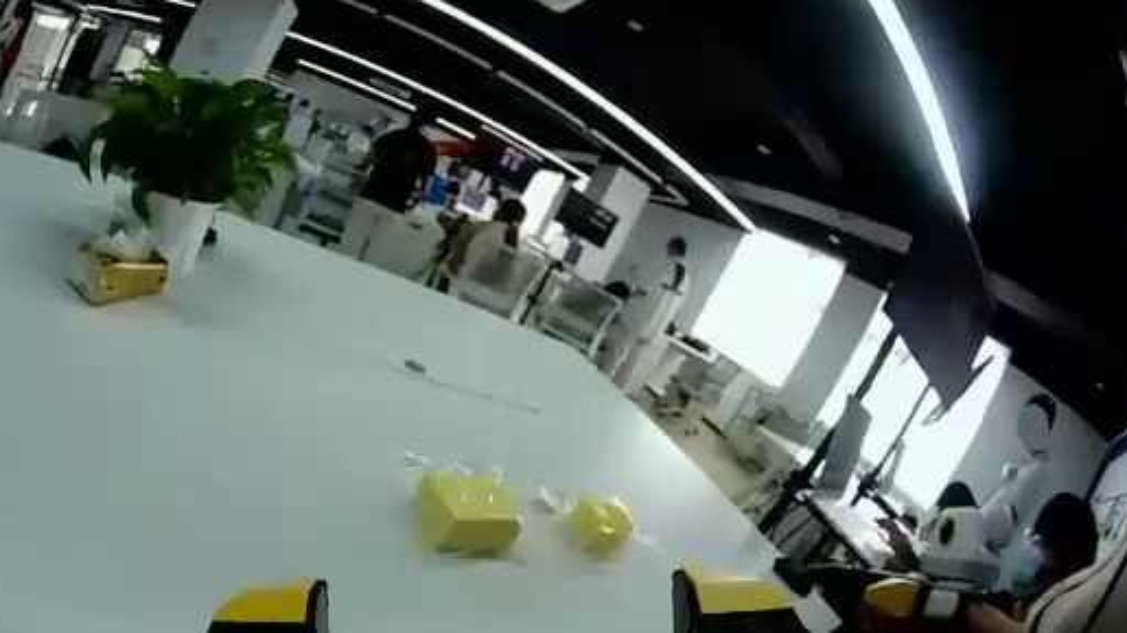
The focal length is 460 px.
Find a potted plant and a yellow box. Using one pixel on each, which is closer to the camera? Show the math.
Potted plant: at (198, 145), depth ≈ 48.3 cm
Yellow box: at (471, 518), depth ≈ 40.9 cm
Depths: 40.9 < 48.3
Closer: yellow box
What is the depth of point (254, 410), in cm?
43.9
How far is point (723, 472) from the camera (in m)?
3.958
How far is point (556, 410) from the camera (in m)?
0.910
